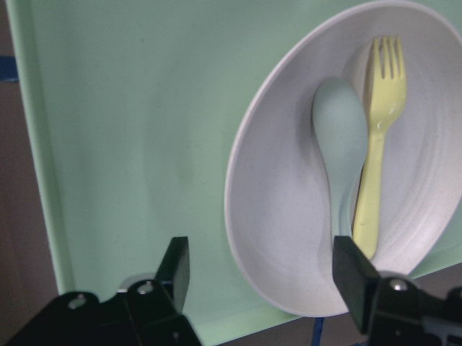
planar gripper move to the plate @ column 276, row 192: Right by 1.3 cm, then up by 1.2 cm
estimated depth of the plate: 22.1 cm
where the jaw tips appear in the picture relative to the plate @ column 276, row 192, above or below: Below
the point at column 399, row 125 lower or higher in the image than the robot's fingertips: Higher
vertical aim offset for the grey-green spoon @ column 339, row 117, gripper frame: Up by 6.1 cm
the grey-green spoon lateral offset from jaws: Right by 5.1 cm
